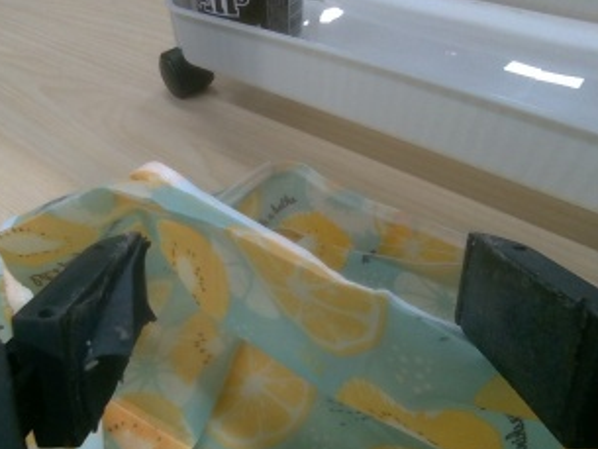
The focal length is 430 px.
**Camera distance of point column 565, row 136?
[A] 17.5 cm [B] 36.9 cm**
[A] 17.5 cm

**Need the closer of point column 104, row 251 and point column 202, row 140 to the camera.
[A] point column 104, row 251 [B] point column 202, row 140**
[A] point column 104, row 251

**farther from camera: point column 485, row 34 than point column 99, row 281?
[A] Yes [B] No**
[A] Yes

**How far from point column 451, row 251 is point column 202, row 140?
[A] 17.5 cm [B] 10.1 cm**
[A] 17.5 cm

